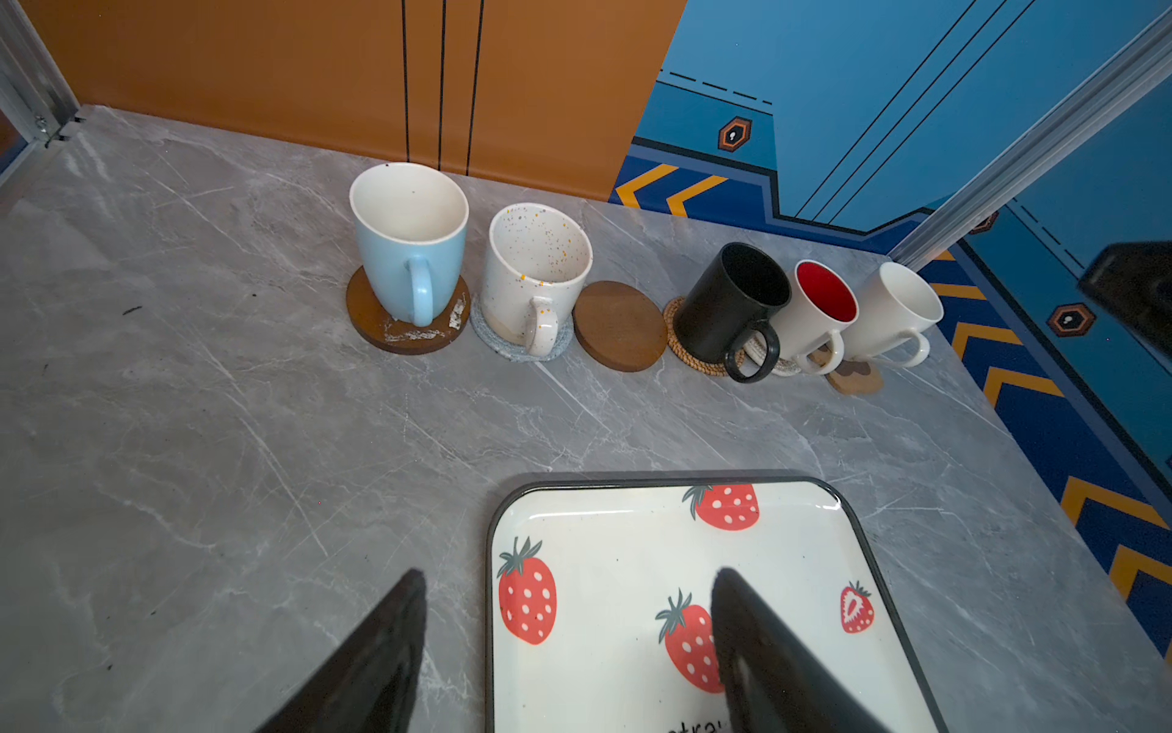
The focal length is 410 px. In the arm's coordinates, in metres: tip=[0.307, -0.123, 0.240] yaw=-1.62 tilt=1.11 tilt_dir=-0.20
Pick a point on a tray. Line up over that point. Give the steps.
Tray: pixel (824, 572)
Where the gripper would land: (463, 648)
Gap right in the picture ~ 0.314 m
Gap up in the picture ~ 0.054 m
Picture right, in the arm's axes = (cos(yaw), sin(yaw)) = (cos(-1.62), sin(-1.62)) = (-0.049, -0.999)
Picture up, in the arm's axes = (-sin(yaw), cos(yaw)) = (0.999, -0.049)
Move = gap right * picture right + gap up * picture up = 0.314 * (-0.049, -0.999) + 0.054 * (0.999, -0.049) = (0.039, -0.316) m
New position = tip + move = (0.307, -0.123) + (0.039, -0.316) = (0.346, -0.439) m
Length of the move = sqrt(0.039**2 + (-0.316)**2) = 0.318 m
Already lined up (within 0.02 m)? 0.318 >= 0.02, so no
